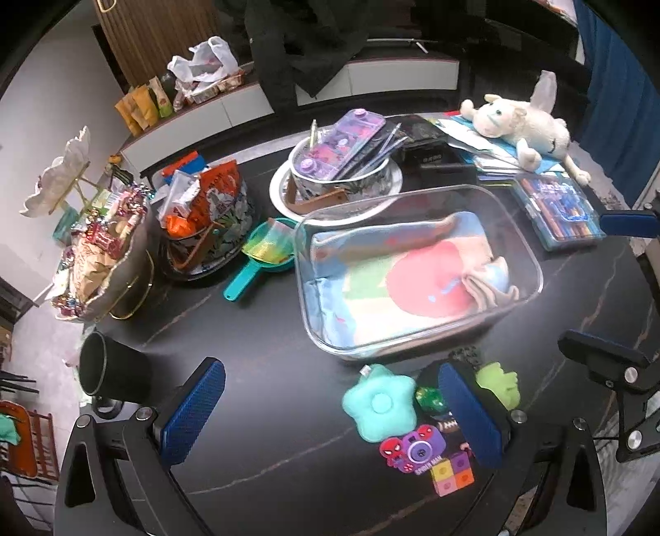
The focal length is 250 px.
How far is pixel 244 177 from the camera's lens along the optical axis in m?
0.442

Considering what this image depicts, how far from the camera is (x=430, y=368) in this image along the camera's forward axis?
215 millimetres

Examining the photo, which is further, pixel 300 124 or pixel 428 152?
pixel 300 124

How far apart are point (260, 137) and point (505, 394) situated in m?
1.387

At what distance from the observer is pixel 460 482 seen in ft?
0.591

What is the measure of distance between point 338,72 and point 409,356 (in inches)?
49.92

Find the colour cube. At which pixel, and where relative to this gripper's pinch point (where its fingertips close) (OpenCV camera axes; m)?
(451,473), offset (0.123, 0.155, 0.055)

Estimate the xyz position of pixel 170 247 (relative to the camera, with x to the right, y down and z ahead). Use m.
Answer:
(-0.246, -0.060, 0.333)

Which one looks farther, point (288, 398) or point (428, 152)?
point (428, 152)

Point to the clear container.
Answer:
(416, 268)

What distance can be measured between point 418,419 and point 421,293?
143mm

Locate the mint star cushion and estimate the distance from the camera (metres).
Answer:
(380, 407), 0.223 metres

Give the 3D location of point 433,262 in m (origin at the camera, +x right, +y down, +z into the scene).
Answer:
(0.126, -0.029, 0.298)

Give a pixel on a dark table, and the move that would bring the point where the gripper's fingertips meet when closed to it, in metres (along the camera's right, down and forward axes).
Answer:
(255, 372), offset (-0.088, 0.066, 0.148)

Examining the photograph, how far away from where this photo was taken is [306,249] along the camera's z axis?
28.4cm

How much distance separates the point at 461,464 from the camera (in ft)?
0.617

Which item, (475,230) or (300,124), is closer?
(475,230)

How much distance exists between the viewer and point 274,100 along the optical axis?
94.3cm

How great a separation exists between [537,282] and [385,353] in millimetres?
169

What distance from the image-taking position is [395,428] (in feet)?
0.698

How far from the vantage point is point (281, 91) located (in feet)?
2.972
